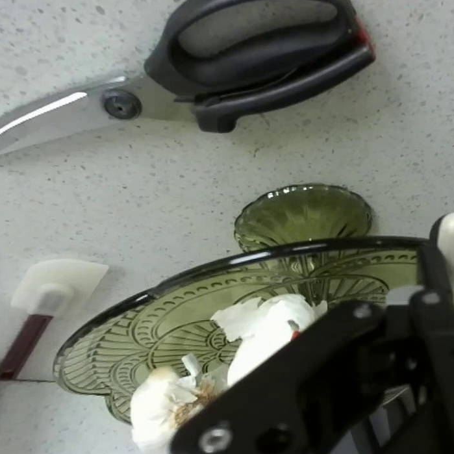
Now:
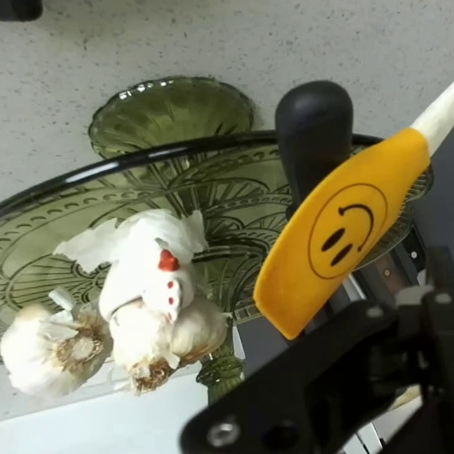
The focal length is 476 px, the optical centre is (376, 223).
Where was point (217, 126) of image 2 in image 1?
[341, 229]
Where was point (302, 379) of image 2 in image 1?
on the gripper
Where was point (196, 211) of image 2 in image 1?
[323, 301]
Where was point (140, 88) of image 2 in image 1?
[286, 190]
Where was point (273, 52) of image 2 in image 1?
[400, 170]
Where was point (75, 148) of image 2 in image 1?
[220, 234]
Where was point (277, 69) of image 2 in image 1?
[400, 185]
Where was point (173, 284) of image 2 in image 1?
hidden
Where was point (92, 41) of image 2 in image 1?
[261, 150]
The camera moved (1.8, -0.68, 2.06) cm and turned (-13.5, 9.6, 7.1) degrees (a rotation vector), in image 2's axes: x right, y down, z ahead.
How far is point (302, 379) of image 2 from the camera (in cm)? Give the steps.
Same point in image 1: it moves with the camera, so can't triangulate
Depth by eye ≈ 9.4 cm
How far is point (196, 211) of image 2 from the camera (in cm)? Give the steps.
Same point in image 1: (323, 301)
Lens distortion: small
Without the rotation = (323, 301) rotated by (13.5, -9.6, -7.1) degrees = (244, 200)
Shift in x = 244 - 196 = 48 px
Pixels from centre = 244 - 376 = -132 px
Depth = (focal length * move right - pixels from centre * move ahead) / shift = (476 * 1.8 - (-132) * 2.06) / 48 = (856.8 - (-271.92)) / 48 = 1128.72 / 48 = 23.5 cm
